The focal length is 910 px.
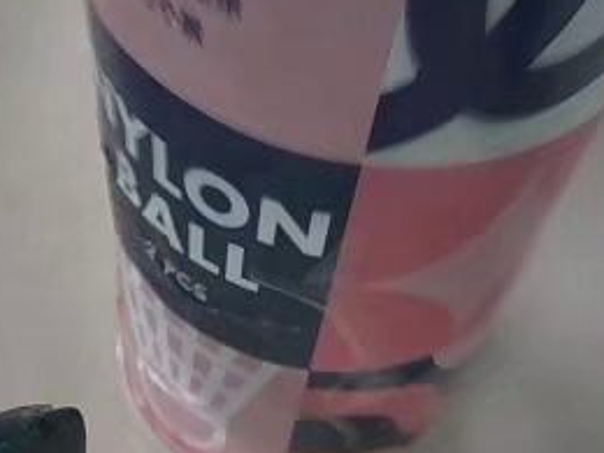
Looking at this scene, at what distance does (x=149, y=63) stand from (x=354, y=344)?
4.3 cm

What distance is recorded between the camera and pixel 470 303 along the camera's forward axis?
0.115 metres

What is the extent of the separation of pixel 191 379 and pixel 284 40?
0.062 meters

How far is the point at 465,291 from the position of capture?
0.110 meters

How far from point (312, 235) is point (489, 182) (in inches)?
0.73

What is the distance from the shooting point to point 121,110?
0.317 feet

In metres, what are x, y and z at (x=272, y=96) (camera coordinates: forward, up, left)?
(0.082, 0.011, 0.003)

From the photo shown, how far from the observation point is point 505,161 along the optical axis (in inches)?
3.52

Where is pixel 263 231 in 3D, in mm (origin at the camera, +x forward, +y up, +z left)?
(96, -1, 4)

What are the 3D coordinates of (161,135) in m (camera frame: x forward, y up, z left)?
(0.094, 0.009, 0.014)

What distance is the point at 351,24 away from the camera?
7.5cm

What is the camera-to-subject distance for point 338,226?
9.3 centimetres

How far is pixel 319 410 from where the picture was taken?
0.407 feet

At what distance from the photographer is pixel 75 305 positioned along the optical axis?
0.588ft

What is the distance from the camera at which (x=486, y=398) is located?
17.5cm
